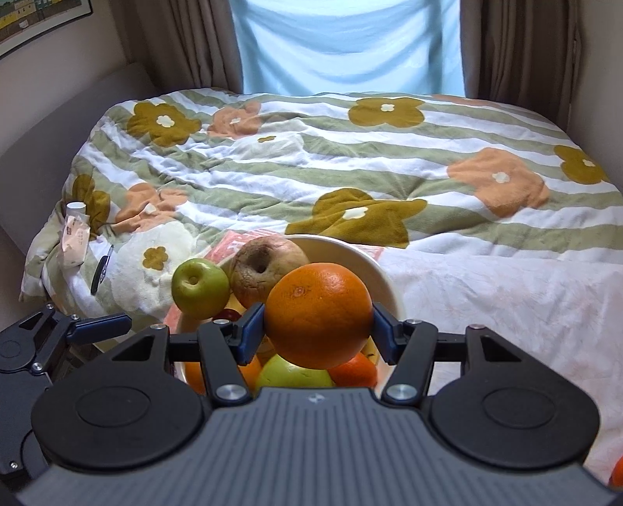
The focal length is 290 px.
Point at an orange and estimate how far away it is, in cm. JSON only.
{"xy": [319, 308], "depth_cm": 11.5}
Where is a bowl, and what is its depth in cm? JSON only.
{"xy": [321, 248], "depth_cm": 28.4}
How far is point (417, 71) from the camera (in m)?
1.188
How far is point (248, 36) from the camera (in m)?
1.205
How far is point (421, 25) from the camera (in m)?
1.012
